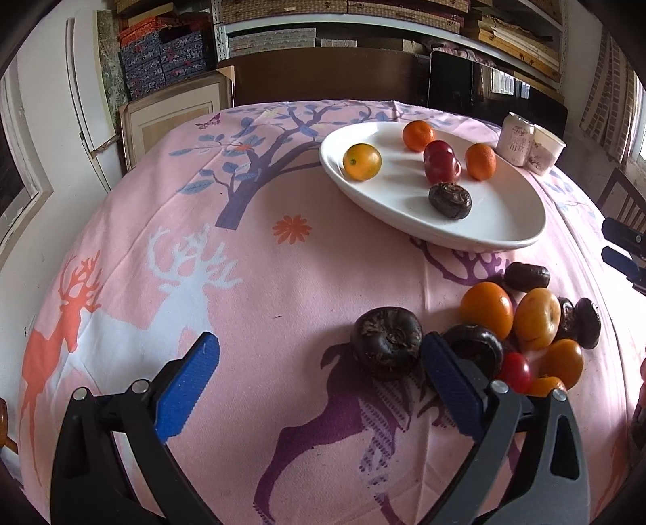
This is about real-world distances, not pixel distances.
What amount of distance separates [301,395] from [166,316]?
0.349 feet

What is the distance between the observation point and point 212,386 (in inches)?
4.79

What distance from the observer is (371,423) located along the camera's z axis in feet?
0.362

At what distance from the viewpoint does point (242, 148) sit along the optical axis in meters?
0.315

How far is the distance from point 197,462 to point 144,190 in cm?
29.9

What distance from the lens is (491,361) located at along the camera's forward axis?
101 mm

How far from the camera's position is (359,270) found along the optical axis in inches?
6.85

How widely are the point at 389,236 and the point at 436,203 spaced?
5.5 cm

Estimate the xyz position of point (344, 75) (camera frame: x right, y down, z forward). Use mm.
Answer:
(108, -823, 841)

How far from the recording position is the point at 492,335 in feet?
0.343

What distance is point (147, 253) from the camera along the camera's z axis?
18.2 centimetres

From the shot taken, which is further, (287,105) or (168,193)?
(287,105)

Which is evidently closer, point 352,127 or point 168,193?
point 168,193

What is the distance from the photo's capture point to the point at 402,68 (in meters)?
0.791

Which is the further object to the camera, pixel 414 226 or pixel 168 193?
pixel 168 193

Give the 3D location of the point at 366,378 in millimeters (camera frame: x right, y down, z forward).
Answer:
(26, 62, 126)

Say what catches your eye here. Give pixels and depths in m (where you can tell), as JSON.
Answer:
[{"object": "plate", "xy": [521, 238]}, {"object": "dark wrinkled fruit", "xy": [386, 341], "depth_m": 0.119}]

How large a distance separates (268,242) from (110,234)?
184mm
